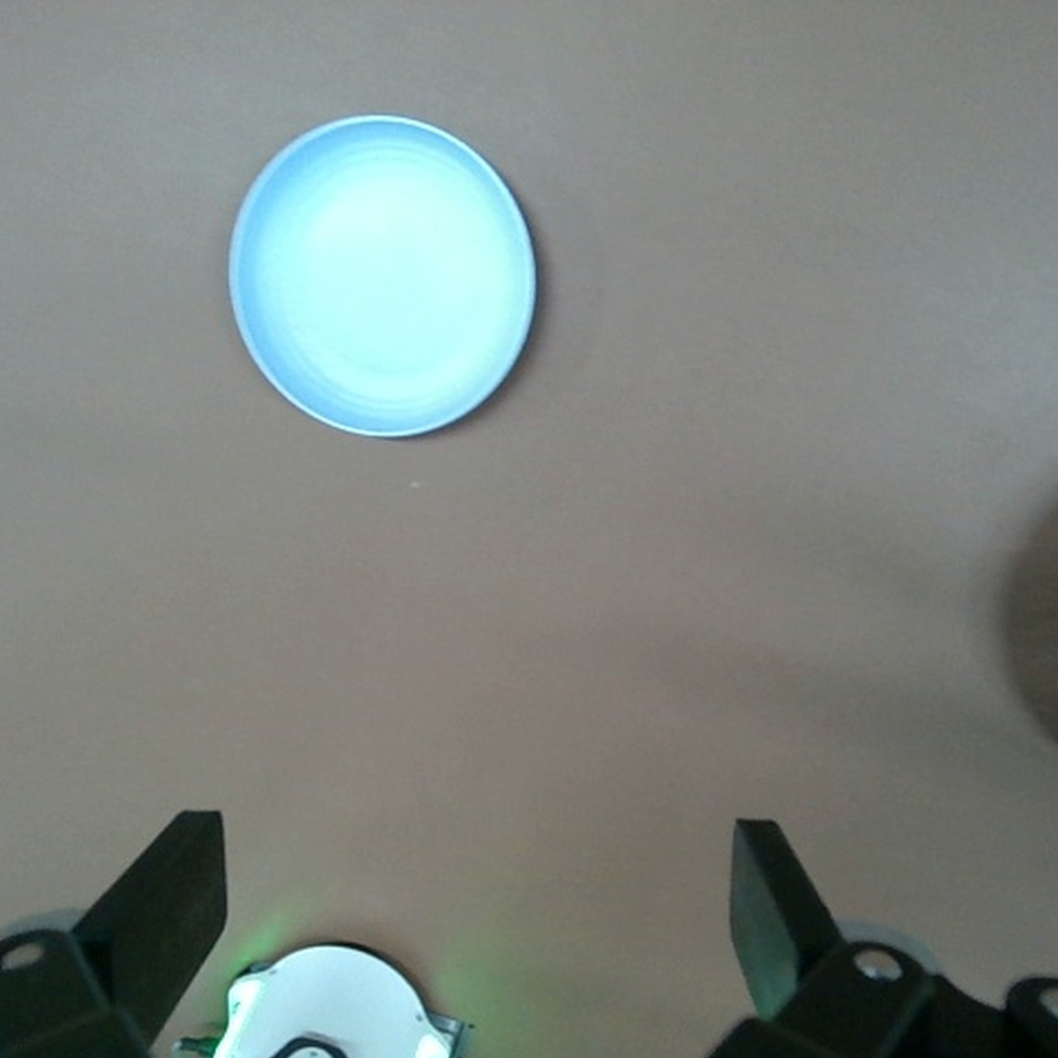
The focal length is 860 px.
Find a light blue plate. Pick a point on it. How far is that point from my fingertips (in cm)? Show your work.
Where the fingertips would meet: at (479, 868), depth ≈ 16.4 cm
Light blue plate: at (381, 245), depth ≈ 56.4 cm
Forward = object depth - fingertip depth = 56.4 - 16.4 = 40.0 cm
Right of the fingertips ≈ -9.0 cm
Down from the fingertips ≈ -25.7 cm
Total distance = √(forward² + right² + down²) = √(40.0² + (-9.0)² + (-25.7)²) = 48.4 cm
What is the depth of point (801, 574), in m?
0.59
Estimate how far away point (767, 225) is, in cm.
54.4
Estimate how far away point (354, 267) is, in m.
0.57
